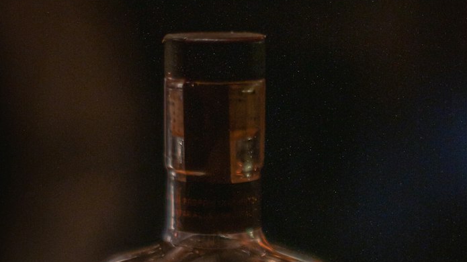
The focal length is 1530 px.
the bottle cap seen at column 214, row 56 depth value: 470 mm
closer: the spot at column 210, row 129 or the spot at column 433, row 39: The spot at column 210, row 129
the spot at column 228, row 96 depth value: 476 mm
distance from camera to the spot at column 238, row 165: 485 mm
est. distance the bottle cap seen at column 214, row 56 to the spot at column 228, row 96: 13 mm
